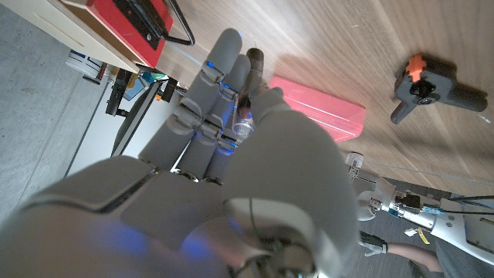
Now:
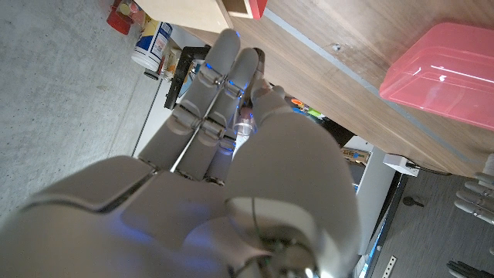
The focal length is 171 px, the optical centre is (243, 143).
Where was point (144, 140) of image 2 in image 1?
[87, 146]
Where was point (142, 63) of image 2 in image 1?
[78, 69]
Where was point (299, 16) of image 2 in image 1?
[201, 57]
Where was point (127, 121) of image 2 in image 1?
[64, 125]
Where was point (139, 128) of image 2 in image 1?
[80, 133]
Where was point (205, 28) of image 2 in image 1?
[118, 65]
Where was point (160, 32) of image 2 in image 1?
hidden
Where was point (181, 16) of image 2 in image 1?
[98, 55]
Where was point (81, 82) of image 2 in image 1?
[0, 85]
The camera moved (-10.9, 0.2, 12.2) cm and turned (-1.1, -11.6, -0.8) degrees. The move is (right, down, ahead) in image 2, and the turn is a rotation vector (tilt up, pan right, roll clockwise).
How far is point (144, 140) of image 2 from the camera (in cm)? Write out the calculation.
Same point in image 1: (87, 146)
Lens distortion: small
With the camera's turn undone = (87, 146) rotated by (1.1, 11.6, 0.8) degrees = (141, 141)
Parallax in x = 141 - 144 = -3 px, too small to triangulate
Depth by eye ≈ 207.3 cm
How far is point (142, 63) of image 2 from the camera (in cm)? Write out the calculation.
Same point in image 1: (78, 69)
Lens distortion: small, but non-square pixels can throw off triangulation
Depth by eye ≈ 75.8 cm
